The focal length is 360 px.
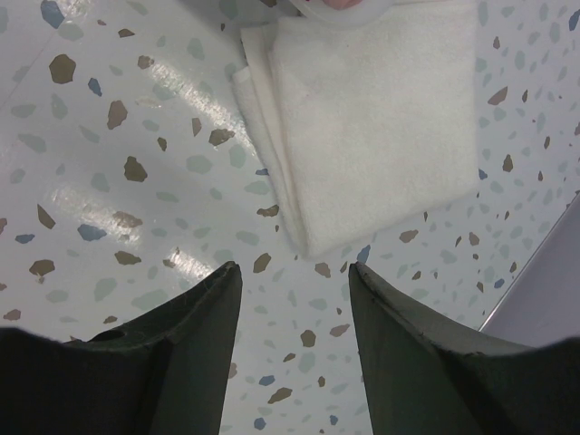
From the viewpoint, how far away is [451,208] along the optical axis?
0.38 meters

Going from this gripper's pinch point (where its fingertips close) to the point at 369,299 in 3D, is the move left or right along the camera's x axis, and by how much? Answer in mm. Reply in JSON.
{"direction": "right", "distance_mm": 23}

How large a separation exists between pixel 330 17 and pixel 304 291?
0.23 metres

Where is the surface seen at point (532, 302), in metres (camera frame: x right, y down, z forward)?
(0.304, 0.102, 0.456)

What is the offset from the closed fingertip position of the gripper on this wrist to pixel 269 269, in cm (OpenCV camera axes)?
(-2.3, 2.4, 17.2)

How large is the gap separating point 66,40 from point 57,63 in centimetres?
1.6

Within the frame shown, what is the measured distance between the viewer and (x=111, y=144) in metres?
0.25

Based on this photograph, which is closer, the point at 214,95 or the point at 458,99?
the point at 214,95

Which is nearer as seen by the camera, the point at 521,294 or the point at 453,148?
the point at 453,148

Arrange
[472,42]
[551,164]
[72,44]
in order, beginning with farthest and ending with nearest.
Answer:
[551,164], [472,42], [72,44]

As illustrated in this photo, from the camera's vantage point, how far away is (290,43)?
9.64 inches

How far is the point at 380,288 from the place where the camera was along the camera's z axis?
10.8cm

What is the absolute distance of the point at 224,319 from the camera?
0.373 feet

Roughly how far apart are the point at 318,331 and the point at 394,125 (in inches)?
8.19

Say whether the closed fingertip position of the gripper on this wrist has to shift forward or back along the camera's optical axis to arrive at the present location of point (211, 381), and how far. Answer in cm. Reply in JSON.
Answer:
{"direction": "back", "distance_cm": 5.2}

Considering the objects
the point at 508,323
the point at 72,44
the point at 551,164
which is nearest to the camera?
the point at 72,44

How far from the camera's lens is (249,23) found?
0.865 feet

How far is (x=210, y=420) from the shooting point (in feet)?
0.32

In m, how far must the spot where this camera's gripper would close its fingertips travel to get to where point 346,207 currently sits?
0.15

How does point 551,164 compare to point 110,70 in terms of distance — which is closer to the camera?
point 110,70

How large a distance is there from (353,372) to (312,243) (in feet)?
0.61

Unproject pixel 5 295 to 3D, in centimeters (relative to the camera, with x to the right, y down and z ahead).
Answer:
(-21.1, 5.3, 25.6)

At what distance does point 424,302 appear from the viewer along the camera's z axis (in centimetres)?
39.6

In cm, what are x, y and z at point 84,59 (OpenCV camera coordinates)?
(-14.2, -10.9, 23.5)

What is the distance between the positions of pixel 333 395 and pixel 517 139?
1.124 feet

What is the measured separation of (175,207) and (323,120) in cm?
13.4

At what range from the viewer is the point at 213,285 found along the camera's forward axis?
0.363 ft
